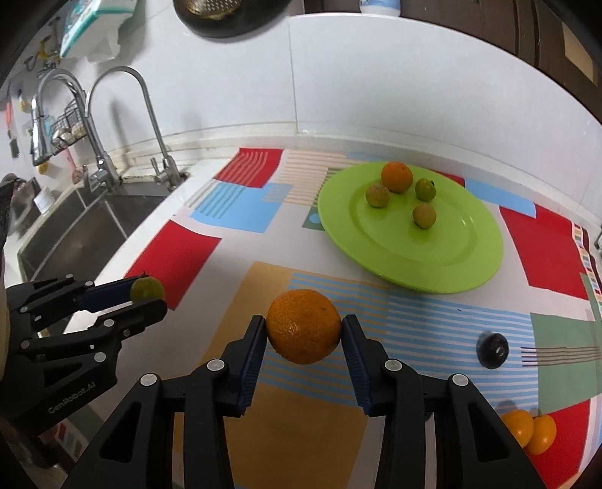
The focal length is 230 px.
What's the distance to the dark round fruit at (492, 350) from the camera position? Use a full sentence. The dark round fruit at (492, 350) is at a depth of 11 centimetres.
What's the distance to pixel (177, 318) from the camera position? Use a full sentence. Pixel (177, 318) is at a depth of 18 centimetres.
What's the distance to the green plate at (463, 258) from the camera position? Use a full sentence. The green plate at (463, 258) is at a depth of 19 centimetres.
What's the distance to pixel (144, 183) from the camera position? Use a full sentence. Pixel (144, 183) is at a depth of 42 centimetres.
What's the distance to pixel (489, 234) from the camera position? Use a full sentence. Pixel (489, 234) is at a depth of 20 centimetres.
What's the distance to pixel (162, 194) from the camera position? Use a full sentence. Pixel (162, 194) is at a depth of 37 centimetres.
